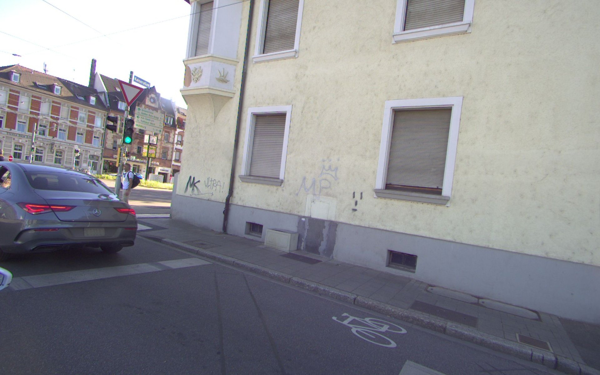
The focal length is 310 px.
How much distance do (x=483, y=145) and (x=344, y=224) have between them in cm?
318

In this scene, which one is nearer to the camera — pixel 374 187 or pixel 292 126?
pixel 374 187

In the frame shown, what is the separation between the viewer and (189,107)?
10.3 m

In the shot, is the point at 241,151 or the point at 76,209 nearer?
the point at 76,209

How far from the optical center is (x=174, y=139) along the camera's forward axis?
66.3m

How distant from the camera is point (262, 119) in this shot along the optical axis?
8.86 metres

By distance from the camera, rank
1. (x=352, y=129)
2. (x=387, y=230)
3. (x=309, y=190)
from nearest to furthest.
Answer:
(x=387, y=230) < (x=352, y=129) < (x=309, y=190)

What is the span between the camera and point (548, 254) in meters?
5.24

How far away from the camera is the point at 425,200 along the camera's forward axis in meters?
6.21

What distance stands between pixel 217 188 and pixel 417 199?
5828 millimetres

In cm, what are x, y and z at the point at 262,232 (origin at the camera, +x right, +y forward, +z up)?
(-103, 829, -95)

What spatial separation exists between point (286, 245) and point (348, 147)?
8.79 ft

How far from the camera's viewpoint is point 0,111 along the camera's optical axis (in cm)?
4280

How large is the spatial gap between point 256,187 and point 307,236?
6.96 ft

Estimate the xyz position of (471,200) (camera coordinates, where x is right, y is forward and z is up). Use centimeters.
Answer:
(323, 586, -8)

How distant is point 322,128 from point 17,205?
5.79m

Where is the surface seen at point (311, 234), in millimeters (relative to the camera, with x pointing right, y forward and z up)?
(239, 7557, -910)

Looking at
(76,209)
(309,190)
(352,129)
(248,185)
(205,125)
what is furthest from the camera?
(205,125)

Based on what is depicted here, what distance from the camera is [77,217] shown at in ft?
14.0

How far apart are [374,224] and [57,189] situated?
5.74 metres

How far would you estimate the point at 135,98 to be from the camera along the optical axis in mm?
10220

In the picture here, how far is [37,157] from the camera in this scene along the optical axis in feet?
156

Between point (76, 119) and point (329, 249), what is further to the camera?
point (76, 119)
